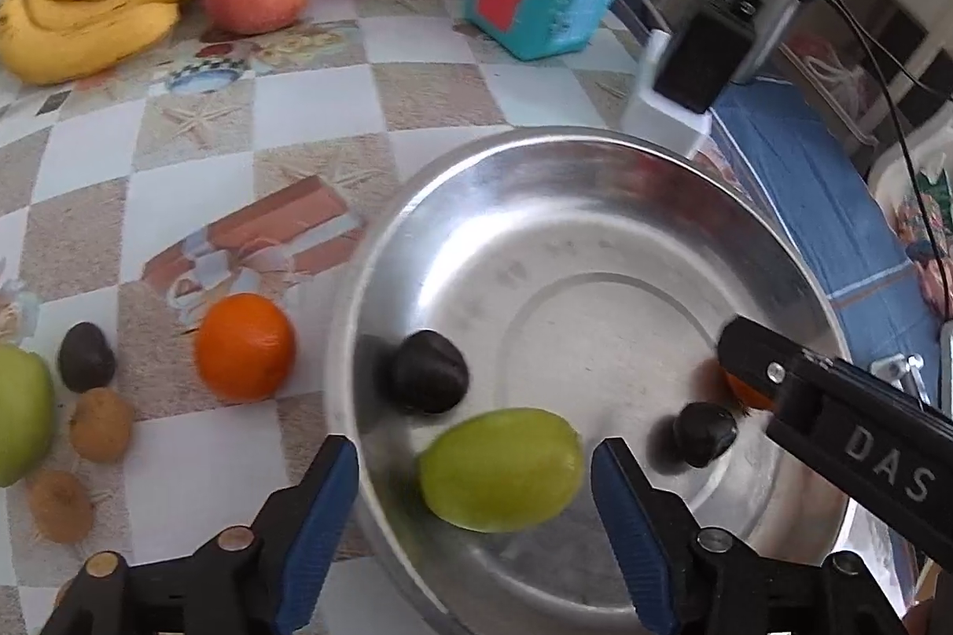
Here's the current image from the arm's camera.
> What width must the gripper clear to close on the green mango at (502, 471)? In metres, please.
0.049 meters.
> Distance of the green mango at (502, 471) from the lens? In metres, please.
0.129 meters.
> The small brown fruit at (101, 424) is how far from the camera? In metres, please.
0.124 meters.
